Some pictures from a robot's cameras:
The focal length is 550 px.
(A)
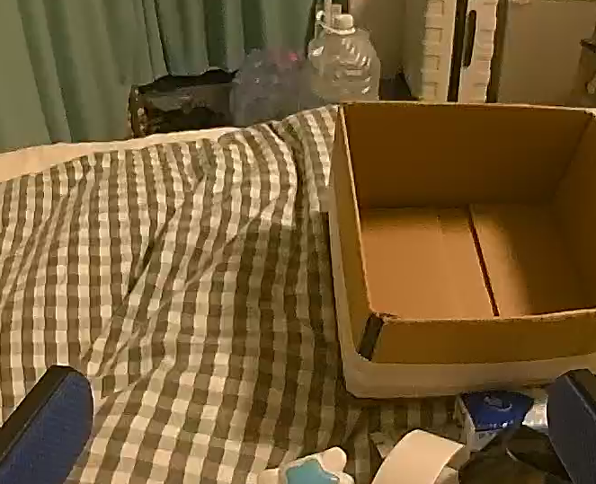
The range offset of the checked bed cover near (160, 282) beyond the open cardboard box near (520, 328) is 14.7 centimetres.
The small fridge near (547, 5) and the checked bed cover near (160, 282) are 193.2 centimetres apart.
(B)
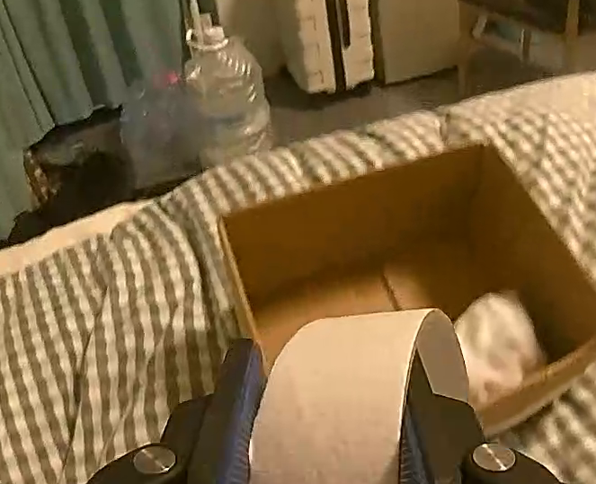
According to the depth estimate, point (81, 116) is 224.5 centimetres from the camera.
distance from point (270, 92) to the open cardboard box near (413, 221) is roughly 188.1 centimetres
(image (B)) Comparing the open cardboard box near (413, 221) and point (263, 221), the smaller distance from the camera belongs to point (263, 221).
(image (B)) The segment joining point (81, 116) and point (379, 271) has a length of 212.0 centimetres.
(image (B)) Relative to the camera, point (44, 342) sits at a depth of 46.5 centimetres.
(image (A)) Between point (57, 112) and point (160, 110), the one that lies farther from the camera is point (160, 110).
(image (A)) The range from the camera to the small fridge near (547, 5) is 178.3 centimetres.
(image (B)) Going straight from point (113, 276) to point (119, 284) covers 1.3 centimetres.
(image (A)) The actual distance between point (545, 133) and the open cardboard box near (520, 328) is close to 20.9 centimetres.
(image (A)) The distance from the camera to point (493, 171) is 44.9 centimetres.
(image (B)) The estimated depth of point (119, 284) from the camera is 50.7 centimetres.
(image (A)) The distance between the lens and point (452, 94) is 199.1 centimetres.
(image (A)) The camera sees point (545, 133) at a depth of 41.9 centimetres.
